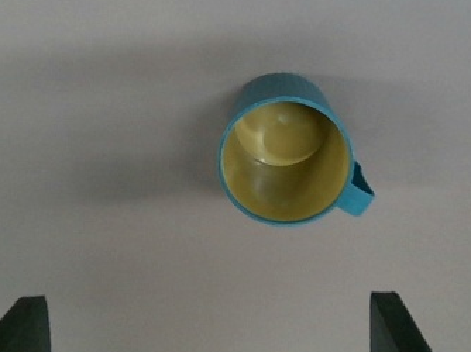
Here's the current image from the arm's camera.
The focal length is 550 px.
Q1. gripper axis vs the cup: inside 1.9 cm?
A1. no

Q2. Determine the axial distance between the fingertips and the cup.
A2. about 25.1 cm

